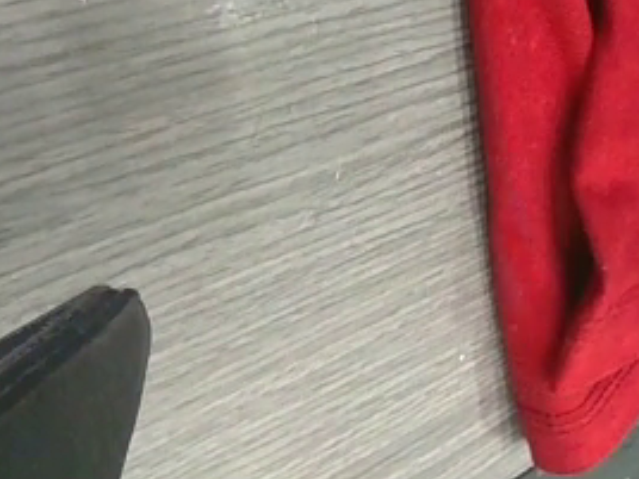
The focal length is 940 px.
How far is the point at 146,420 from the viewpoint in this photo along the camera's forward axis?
0.20m

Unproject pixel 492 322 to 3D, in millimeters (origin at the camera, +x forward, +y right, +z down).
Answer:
(256, 48, 23)

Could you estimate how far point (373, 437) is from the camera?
0.24 m

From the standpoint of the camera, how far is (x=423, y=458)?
0.26 metres

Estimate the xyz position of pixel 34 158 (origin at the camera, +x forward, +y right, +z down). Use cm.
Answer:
(16.6, -4.8, -1.4)

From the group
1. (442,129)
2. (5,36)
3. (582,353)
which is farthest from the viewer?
(582,353)

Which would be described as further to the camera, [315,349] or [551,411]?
[551,411]

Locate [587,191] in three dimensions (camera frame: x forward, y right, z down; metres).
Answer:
(0.236, 0.069, -0.012)

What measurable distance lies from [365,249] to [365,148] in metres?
0.03

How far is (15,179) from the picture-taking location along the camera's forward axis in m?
0.17

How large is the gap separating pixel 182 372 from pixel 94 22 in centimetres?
7.7

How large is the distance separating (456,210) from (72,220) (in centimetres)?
9.6

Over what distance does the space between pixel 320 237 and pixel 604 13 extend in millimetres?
87

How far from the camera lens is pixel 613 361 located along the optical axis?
0.26 metres

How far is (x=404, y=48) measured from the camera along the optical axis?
7.96 inches

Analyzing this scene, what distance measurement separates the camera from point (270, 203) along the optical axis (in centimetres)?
19.8

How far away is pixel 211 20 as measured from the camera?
0.17m

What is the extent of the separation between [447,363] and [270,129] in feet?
0.30

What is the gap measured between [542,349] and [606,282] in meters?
0.03

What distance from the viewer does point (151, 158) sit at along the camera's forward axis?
0.18 metres

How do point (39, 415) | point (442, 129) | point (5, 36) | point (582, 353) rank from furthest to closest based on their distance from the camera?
point (582, 353), point (442, 129), point (5, 36), point (39, 415)

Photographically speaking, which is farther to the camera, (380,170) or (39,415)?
(380,170)

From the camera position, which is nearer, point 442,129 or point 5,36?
point 5,36
